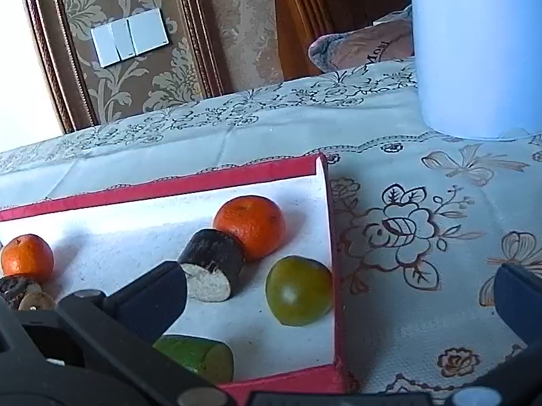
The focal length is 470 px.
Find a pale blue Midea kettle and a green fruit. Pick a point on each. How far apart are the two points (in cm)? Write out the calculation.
Pale blue Midea kettle: pixel (498, 39), depth ≈ 35.2 cm
Green fruit: pixel (299, 285), depth ≈ 21.1 cm
Offset in the image plane ≈ 21.1 cm
Depth offset = 35.2 − 21.1 = 14.1 cm
Straight-line distance = √(offset in the image plane² + depth offset²) = √(21.1² + 14.1²) = 25.4 cm
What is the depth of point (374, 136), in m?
0.422
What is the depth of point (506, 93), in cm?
36.4
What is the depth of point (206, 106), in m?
0.624
